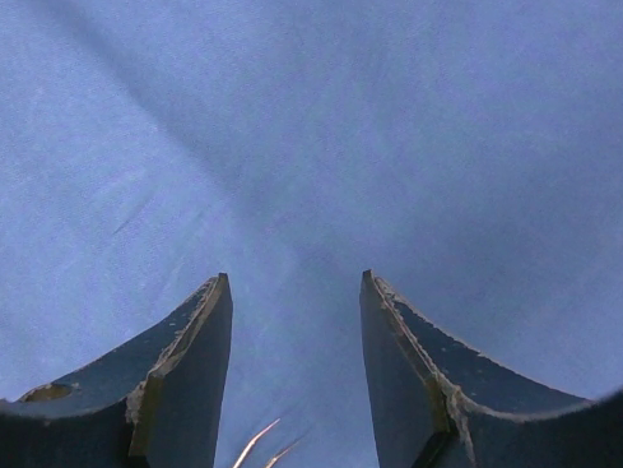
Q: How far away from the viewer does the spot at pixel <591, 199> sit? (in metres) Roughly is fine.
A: roughly 0.21 metres
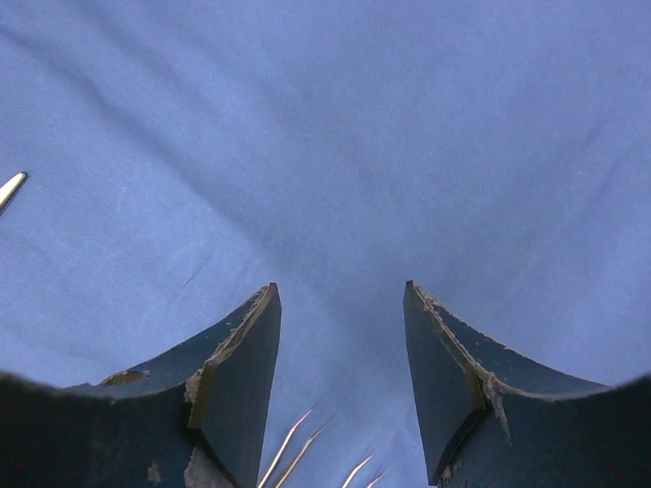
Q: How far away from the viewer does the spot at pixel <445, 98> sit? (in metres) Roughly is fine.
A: roughly 0.24 metres
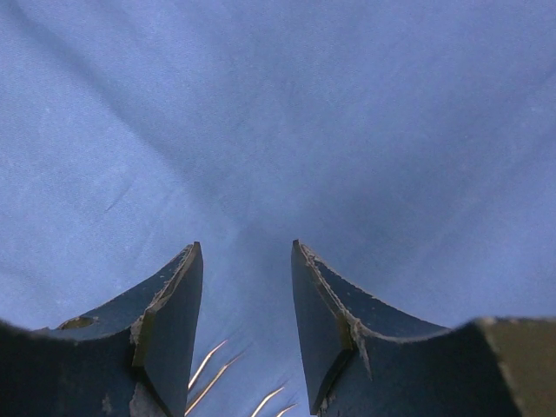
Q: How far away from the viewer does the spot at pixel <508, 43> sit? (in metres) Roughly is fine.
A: roughly 0.20 metres
